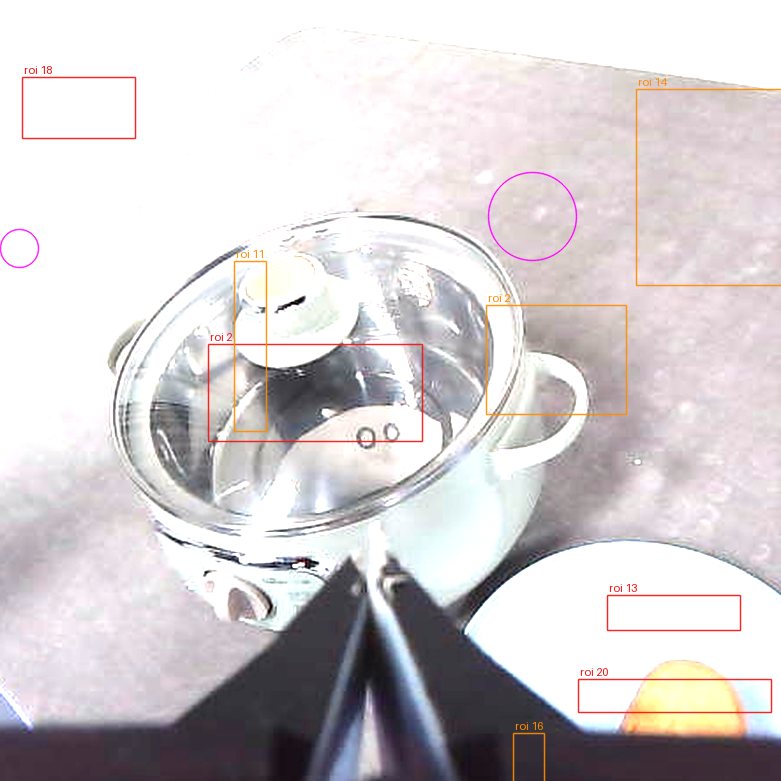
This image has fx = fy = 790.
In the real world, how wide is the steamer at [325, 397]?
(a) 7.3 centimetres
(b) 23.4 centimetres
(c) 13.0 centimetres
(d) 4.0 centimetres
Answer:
(b) 23.4 centimetres
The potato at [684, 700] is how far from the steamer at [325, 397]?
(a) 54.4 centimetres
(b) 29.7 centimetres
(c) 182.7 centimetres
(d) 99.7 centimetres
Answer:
(b) 29.7 centimetres
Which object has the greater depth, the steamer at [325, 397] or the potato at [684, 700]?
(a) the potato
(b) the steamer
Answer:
(b) the steamer
